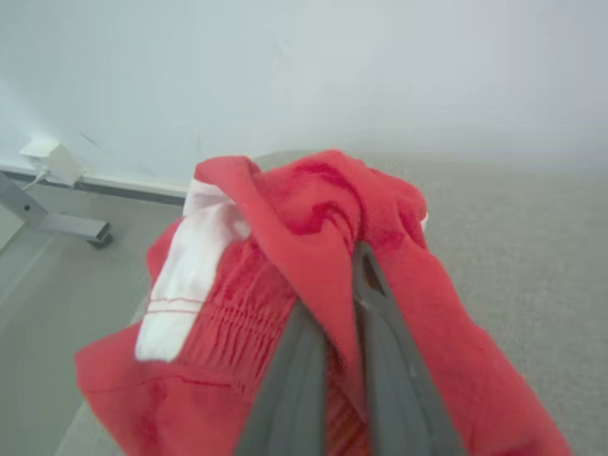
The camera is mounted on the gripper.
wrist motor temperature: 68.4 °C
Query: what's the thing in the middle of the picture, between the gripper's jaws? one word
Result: cloth
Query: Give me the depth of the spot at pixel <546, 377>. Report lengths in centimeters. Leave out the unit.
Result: 14.0
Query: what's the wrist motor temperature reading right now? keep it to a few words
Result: 68.4 °C
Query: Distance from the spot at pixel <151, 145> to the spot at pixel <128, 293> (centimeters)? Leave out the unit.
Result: 29.2
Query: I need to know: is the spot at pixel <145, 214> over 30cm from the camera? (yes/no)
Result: Yes.
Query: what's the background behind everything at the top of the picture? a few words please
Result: a plain pale wall
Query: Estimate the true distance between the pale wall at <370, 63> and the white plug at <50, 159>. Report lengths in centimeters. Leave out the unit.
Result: 72.1
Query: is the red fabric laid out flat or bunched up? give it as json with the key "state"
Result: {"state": "bunched up"}
